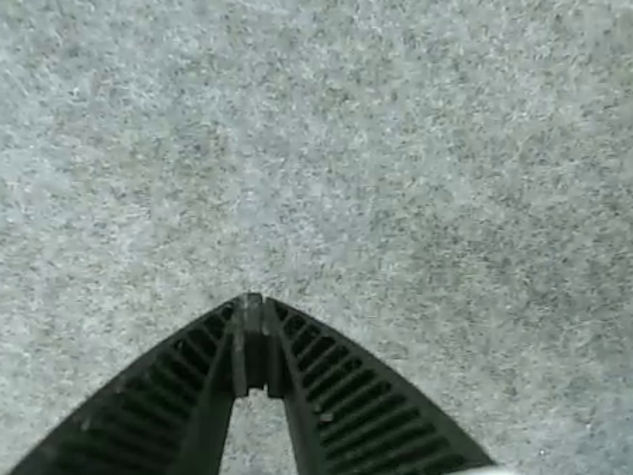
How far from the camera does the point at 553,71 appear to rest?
0.579 feet

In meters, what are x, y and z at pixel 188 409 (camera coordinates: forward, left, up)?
(0.101, 0.020, -0.026)

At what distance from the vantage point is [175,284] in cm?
19.4

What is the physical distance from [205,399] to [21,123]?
120 millimetres

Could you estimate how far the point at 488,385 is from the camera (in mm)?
200

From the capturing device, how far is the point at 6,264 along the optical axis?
7.60 inches

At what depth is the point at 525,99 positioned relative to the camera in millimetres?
179

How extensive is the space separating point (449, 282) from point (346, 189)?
41mm

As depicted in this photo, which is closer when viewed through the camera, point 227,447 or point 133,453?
point 133,453

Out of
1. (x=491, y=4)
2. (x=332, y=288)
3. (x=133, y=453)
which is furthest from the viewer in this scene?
(x=332, y=288)

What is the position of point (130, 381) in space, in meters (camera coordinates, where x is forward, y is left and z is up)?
(0.102, 0.029, -0.023)

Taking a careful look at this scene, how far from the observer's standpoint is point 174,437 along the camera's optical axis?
9.3cm

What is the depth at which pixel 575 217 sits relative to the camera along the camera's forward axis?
0.19 meters

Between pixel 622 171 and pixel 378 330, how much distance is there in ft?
0.27

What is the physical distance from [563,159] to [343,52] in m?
0.07

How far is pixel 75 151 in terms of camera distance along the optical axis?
184mm

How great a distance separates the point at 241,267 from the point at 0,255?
0.07 meters

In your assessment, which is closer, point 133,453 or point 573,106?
point 133,453

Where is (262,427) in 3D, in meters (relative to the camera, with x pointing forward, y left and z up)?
(0.205, 0.017, -0.059)

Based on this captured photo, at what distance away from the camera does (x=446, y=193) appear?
0.19 metres

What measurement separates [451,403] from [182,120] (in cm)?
11.7

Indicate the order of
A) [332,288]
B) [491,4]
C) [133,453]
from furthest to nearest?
[332,288] > [491,4] > [133,453]

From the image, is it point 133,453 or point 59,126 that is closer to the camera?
point 133,453
